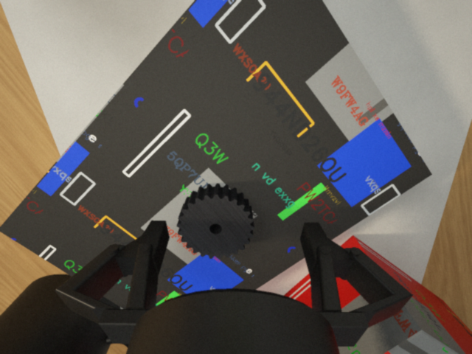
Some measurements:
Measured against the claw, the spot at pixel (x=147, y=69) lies left.
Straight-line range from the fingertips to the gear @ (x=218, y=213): 1.6 cm.
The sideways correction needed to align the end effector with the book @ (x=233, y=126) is 0.1 cm left.
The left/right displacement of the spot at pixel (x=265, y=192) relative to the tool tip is 1.8 cm right.
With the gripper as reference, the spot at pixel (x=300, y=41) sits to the right.
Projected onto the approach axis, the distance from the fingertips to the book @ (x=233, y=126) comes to 2.6 cm.
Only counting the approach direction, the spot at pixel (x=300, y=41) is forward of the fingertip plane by 3.5 cm.
